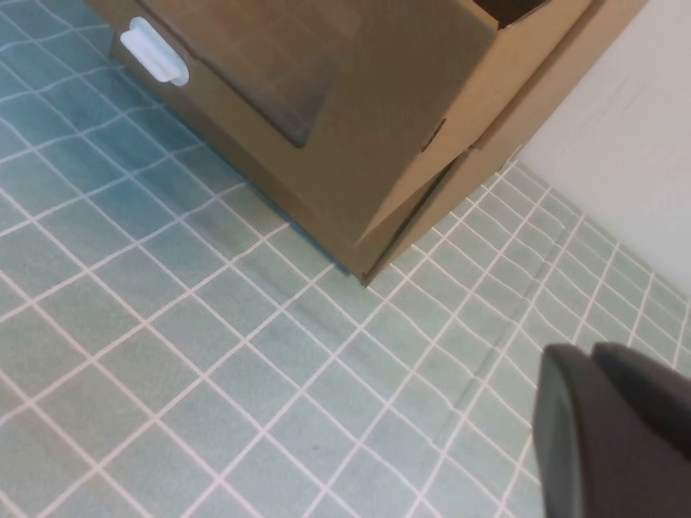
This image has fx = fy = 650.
> The length of the handle at (152, 53) is what in cm? Answer in JSON.
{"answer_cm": 3.5}
> What's the grasp width for the handle at (152, 53) in cm? Answer in JSON.
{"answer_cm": 1.6}
> How far into the scene is the handle at (152, 53), counting from the camera in cm? Answer in JSON.
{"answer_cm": 30.0}
